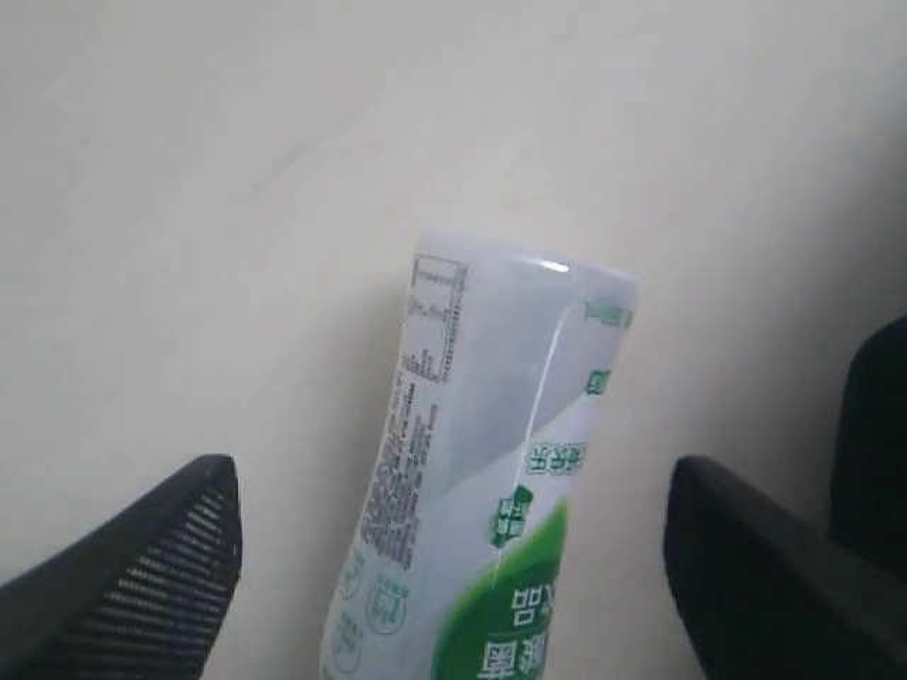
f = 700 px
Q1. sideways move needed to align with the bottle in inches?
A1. right: 0.3 inches

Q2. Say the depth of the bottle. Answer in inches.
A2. 6.8 inches

